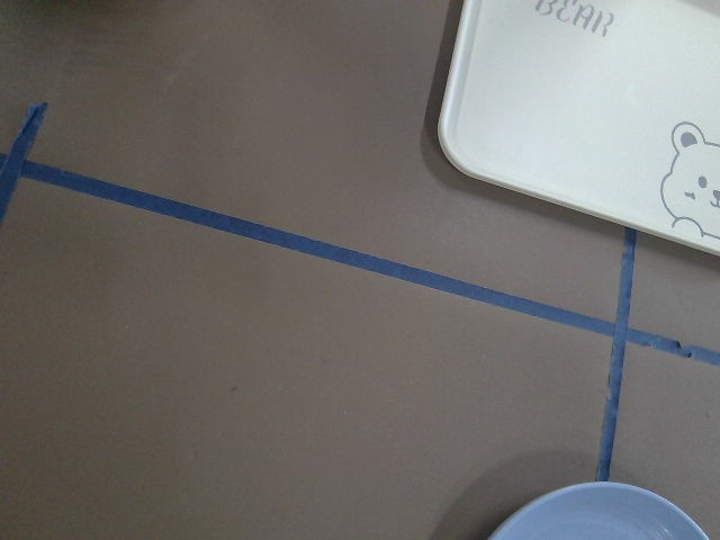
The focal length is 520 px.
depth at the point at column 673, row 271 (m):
0.384
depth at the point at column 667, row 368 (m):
0.371
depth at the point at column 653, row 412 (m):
0.363
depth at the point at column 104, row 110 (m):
0.313
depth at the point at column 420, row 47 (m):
0.366
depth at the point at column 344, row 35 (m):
0.355
